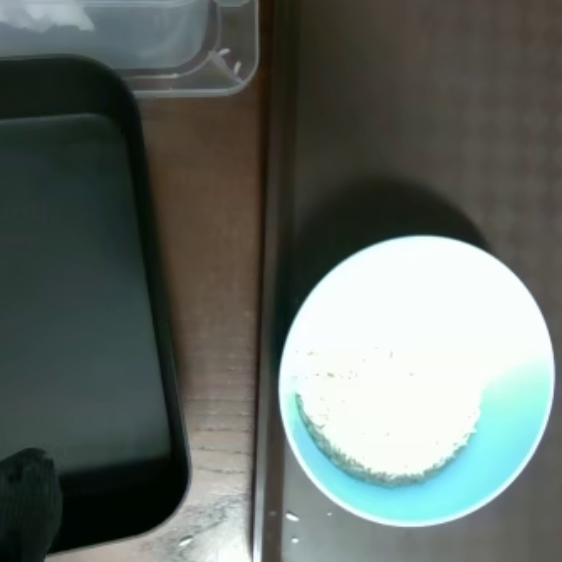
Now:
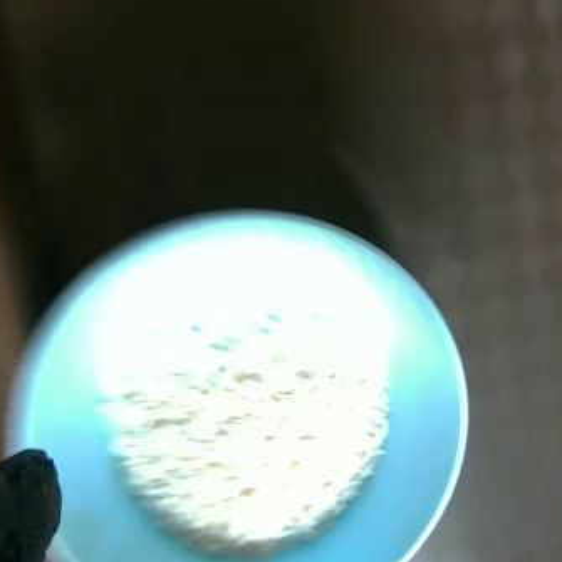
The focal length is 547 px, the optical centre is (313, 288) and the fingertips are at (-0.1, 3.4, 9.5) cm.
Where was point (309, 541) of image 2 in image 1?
[418, 480]
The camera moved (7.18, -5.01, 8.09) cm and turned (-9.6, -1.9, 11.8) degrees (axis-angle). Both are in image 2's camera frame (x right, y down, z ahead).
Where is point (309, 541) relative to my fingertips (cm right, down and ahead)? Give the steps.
Same point in image 1: (418, 480)
Lens distortion: small
Without the rotation = (418, 480) rotated by (9.6, 1.9, -11.8) degrees = (459, 357)
Shift in y = 357 − 541 = -184 px
Pixels from centre = 357 − 288 = 69 px
Depth = (focal length × move down − pixels from centre × move ahead) ÷ shift = (547 × (-5.01) − 69 × 8.09) ÷ (-184) = (-2740.47 − 558.21) ÷ (-184) = -3298.68 ÷ (-184) = 17.9 cm
Right of the camera = (x − centre x) × depth ÷ focal length = (309 − 313) × 17.9 ÷ 547 = -0.1 cm
Down from the camera = (y − centre y) × depth ÷ focal length = (541 − 288) × 17.9 ÷ 547 = 8.3 cm
Offset = (right, down, depth) − fingertips = (-0.1, 8.3, 17.9) − (-0.1, 3.4, 9.5) = (0.0, 4.9, 8.4) cm
Between the fingers? no
